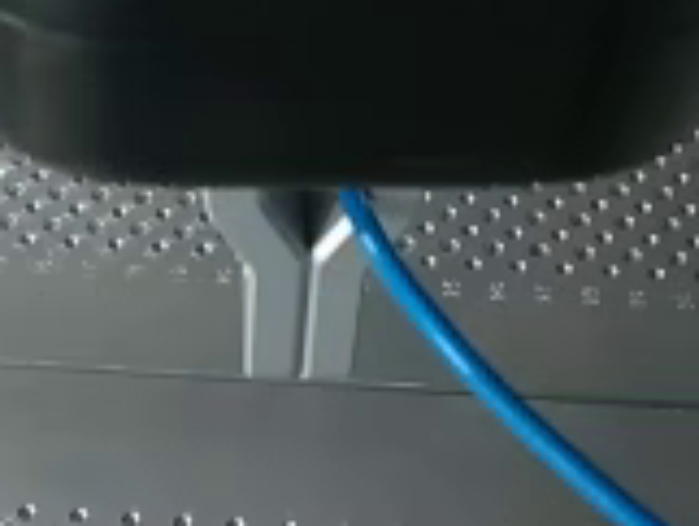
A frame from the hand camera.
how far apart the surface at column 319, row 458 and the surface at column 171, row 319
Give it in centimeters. Around 9.1 cm, point to point.
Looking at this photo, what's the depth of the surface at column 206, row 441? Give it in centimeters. Around 51.9 cm.
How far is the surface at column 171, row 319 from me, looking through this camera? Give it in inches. That's 21.9 in.
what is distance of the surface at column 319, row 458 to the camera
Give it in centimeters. Approximately 51.9 cm.
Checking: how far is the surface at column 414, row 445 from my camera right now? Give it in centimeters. 52.8 cm from the camera.
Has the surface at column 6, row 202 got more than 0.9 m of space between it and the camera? No.
